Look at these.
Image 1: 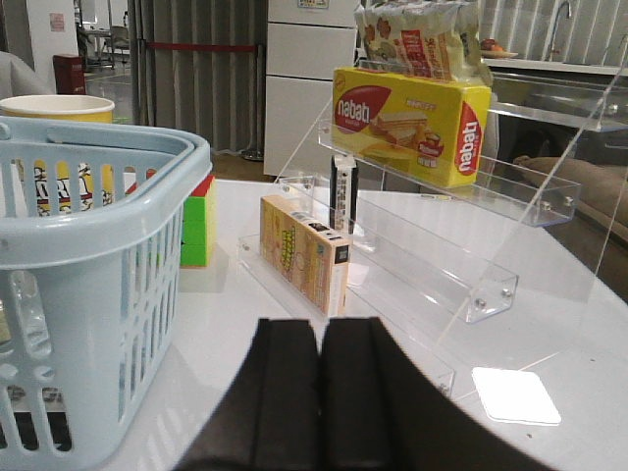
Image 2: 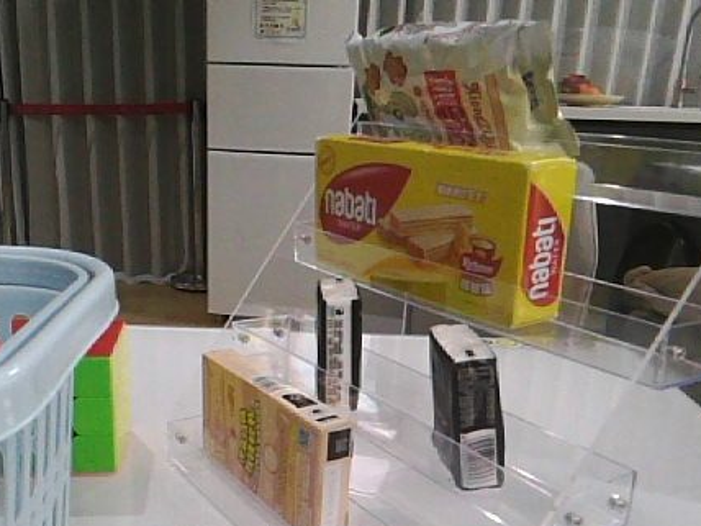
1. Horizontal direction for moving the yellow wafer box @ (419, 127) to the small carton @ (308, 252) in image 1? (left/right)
left
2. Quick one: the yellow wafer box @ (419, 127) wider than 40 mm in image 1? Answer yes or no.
Yes.
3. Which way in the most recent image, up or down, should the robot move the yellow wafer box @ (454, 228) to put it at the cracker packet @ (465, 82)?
up
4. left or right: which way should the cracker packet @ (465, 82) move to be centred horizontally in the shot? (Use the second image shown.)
left
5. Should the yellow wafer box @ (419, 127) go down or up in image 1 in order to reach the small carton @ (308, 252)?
down
